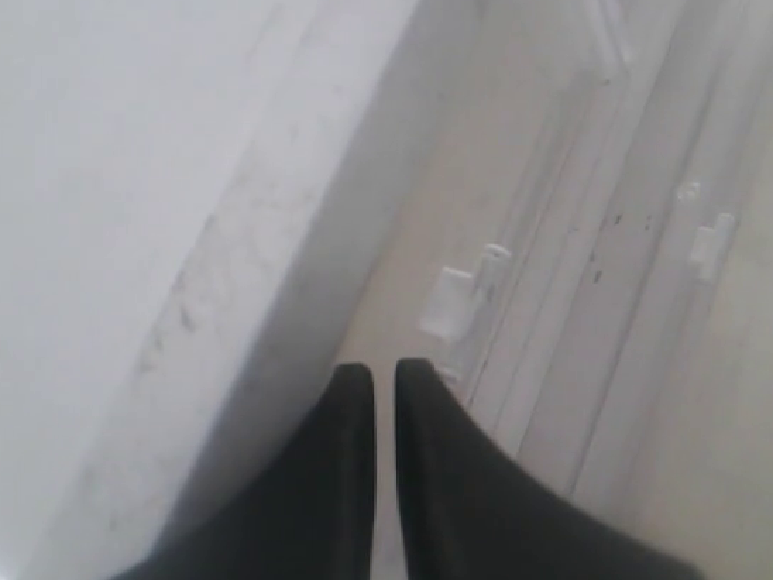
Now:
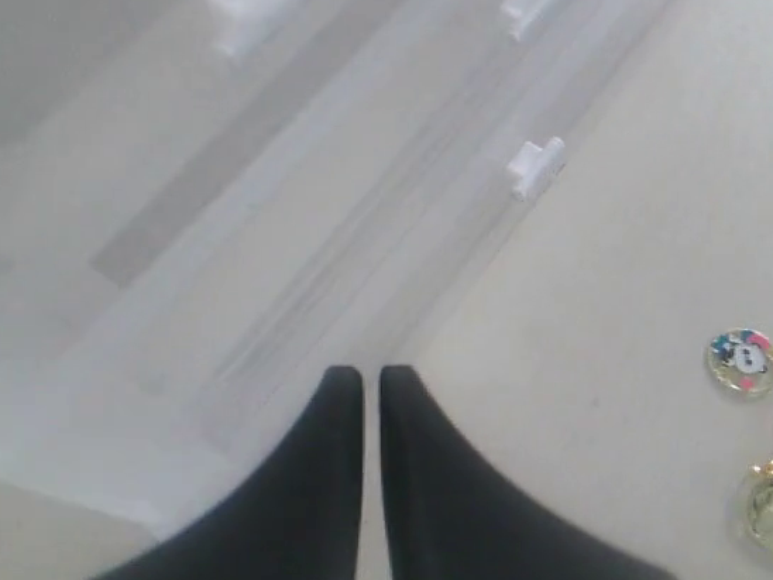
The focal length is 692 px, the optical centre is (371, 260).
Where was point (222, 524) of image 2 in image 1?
on the gripper
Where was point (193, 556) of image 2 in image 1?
on the gripper
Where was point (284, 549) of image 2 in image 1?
on the gripper
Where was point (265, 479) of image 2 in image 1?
on the gripper
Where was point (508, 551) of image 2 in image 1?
on the gripper
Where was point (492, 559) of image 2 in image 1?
on the gripper
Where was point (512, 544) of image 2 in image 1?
on the gripper
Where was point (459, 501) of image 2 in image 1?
on the gripper
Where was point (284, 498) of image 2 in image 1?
on the gripper
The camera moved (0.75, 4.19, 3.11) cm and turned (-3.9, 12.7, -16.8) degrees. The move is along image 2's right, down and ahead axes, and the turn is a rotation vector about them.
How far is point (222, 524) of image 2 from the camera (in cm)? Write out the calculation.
Match in image 1: it moves with the camera, so can't triangulate
Depth by eye ≈ 6.8 cm
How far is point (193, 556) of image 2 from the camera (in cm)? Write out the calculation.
Match in image 1: it moves with the camera, so can't triangulate
Depth by eye ≈ 6.2 cm
